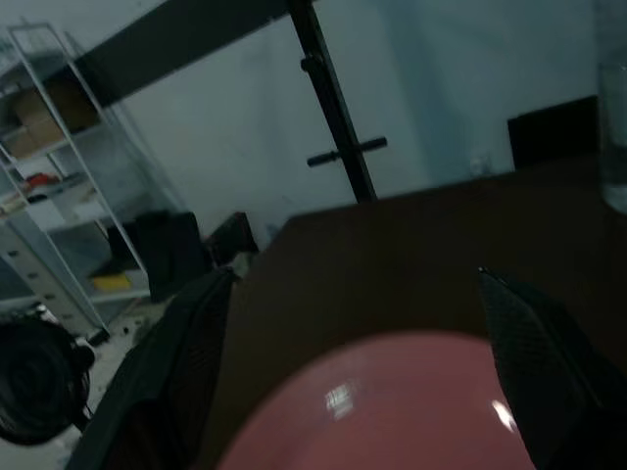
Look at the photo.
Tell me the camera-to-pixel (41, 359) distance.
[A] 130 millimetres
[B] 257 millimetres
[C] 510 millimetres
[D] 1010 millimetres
D
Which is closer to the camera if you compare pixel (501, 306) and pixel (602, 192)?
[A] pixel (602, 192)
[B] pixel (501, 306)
B
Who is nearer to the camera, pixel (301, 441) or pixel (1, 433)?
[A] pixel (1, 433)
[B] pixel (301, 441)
B
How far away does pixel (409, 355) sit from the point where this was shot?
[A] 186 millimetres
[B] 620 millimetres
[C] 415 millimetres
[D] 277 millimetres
D
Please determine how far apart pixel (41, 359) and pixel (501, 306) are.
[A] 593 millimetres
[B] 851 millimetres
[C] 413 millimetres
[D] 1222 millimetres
D
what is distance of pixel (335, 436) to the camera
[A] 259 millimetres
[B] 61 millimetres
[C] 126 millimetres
A
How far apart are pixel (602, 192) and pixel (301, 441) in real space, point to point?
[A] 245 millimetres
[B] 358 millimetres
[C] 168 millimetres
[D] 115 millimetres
B
